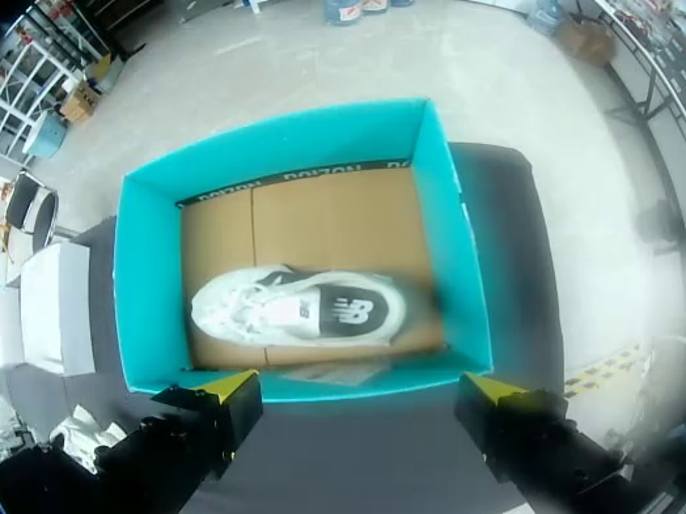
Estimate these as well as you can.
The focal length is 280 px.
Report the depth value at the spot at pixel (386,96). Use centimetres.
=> 44.0 cm
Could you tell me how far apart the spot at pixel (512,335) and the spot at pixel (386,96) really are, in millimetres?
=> 458 mm
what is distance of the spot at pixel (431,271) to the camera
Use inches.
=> 14.6 in
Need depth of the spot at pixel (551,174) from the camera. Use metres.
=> 0.395 m
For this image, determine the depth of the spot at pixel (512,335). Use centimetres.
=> 34.5 cm
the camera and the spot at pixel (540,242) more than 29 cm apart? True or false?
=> true
